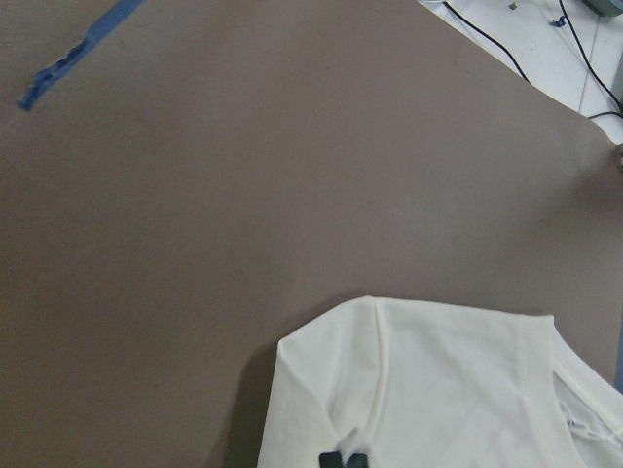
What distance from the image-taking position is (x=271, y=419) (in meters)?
0.211

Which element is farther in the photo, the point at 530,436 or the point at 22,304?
the point at 530,436

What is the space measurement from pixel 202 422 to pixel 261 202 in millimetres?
116

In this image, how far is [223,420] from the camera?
8.17 inches

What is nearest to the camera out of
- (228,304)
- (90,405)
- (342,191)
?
(90,405)

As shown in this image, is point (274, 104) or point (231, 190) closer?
point (231, 190)

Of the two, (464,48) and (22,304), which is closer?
(22,304)

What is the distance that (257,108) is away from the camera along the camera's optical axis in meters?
0.275

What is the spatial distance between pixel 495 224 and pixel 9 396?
28.9 cm

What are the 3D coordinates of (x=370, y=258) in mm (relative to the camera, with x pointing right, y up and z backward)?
(34, -13, -266)

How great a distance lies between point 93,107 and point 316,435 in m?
0.200

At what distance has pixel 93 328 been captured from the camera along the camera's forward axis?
20.3 cm

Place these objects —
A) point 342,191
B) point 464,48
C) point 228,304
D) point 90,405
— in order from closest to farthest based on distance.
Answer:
point 90,405 → point 228,304 → point 342,191 → point 464,48

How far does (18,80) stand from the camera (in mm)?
230

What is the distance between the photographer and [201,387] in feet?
0.688

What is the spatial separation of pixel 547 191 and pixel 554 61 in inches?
13.25

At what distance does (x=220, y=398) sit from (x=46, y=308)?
0.087 m

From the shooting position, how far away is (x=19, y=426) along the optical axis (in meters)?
0.181

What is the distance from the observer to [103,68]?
0.249m

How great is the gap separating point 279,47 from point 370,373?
21.1 cm

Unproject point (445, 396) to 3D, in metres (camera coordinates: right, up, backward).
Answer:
(0.074, -0.088, -0.251)

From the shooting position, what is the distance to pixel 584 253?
331mm

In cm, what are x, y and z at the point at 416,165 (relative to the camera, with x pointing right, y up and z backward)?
(7.0, 4.8, -30.3)
